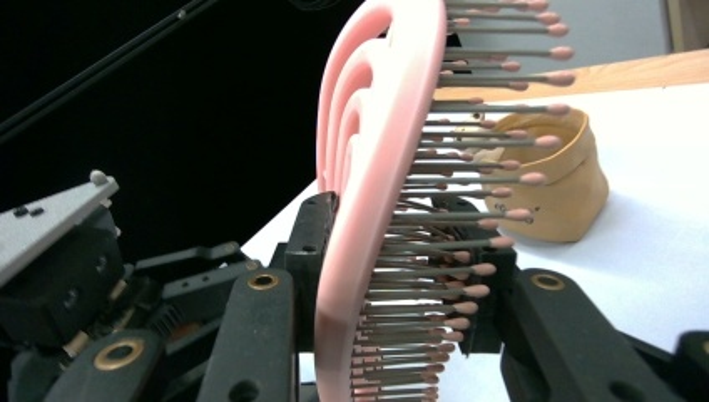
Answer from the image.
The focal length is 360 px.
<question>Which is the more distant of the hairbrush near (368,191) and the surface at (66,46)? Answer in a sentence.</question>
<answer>Between the surface at (66,46) and the hairbrush near (368,191), the one that lies farther from the camera is the surface at (66,46).</answer>
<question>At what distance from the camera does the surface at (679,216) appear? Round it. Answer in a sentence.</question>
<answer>In camera coordinates, the surface at (679,216) has a depth of 23 cm.</answer>
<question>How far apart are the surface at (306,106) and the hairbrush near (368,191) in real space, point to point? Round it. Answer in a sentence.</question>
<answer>Between the surface at (306,106) and the hairbrush near (368,191), the distance is 141 cm.</answer>
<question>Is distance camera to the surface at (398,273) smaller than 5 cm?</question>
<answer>nope</answer>
